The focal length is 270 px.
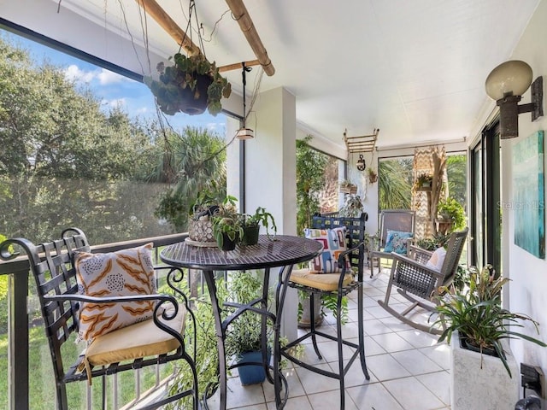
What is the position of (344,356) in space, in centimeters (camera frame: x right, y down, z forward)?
(61, 129, 233)

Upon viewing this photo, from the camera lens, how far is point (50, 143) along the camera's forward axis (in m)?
1.37

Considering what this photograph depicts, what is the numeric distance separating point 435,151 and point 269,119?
3.98 m

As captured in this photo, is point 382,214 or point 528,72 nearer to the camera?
point 528,72

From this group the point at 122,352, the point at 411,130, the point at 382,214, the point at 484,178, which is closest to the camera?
the point at 122,352

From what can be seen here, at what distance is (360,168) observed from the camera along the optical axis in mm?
5016

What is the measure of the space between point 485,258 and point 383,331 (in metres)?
1.66

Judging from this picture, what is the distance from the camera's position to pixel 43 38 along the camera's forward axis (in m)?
1.33

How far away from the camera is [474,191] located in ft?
13.6

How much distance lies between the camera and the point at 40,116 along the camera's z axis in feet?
4.37

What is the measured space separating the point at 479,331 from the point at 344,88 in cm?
215

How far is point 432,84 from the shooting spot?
2.49 metres

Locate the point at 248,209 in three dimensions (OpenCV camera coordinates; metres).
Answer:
(-0.24, 0.05, 2.66)

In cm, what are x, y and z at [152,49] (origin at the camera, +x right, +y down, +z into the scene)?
(-82, -105, 185)

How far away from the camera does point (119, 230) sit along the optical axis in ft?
5.57

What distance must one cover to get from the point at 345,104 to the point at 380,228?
304 centimetres

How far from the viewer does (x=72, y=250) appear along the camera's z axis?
131 centimetres

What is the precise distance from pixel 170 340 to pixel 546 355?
5.81 ft

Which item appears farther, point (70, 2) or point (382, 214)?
point (382, 214)

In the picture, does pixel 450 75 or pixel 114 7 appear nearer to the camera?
pixel 114 7

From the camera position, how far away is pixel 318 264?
215 centimetres

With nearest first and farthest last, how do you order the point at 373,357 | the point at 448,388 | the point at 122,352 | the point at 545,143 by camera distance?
the point at 122,352 → the point at 545,143 → the point at 448,388 → the point at 373,357

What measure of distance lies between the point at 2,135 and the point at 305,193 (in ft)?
10.0
